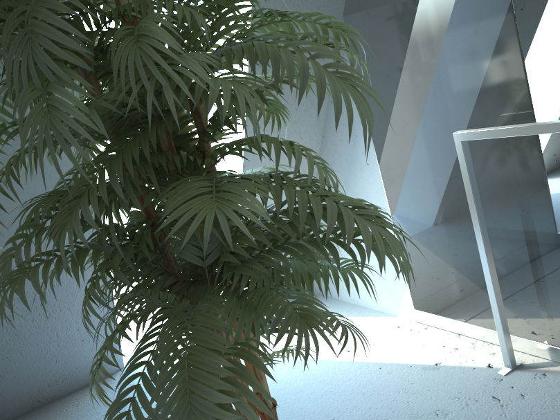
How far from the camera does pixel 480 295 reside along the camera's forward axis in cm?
238

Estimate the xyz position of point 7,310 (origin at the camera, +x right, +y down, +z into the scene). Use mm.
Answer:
(-1105, 408, 2451)

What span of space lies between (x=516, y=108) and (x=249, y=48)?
1.24m

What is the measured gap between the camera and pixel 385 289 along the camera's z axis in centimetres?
289

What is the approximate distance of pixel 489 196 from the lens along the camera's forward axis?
85.6 inches

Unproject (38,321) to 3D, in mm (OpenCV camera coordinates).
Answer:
(-1034, 477, 2589)

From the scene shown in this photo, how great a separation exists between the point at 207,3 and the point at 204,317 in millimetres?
650

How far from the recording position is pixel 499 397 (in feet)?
6.71

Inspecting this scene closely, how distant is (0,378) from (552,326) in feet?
7.40

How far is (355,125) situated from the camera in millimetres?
2676

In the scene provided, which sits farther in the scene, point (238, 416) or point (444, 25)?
point (444, 25)

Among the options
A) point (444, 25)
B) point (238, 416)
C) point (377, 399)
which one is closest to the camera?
point (238, 416)

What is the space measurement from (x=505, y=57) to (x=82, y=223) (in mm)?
1423

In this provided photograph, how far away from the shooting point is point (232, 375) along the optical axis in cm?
93

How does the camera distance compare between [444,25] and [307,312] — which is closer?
[307,312]

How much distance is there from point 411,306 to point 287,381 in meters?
0.66

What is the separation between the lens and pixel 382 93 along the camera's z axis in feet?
8.07

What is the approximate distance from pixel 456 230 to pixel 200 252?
142 cm

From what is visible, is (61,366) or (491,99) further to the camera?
(61,366)

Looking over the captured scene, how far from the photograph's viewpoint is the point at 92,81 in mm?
1232

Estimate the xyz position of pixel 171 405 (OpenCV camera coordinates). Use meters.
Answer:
(-0.16, 0.29, 0.92)

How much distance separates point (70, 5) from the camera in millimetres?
1131

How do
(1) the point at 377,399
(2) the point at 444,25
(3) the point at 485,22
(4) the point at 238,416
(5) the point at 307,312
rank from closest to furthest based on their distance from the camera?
(4) the point at 238,416
(5) the point at 307,312
(3) the point at 485,22
(2) the point at 444,25
(1) the point at 377,399
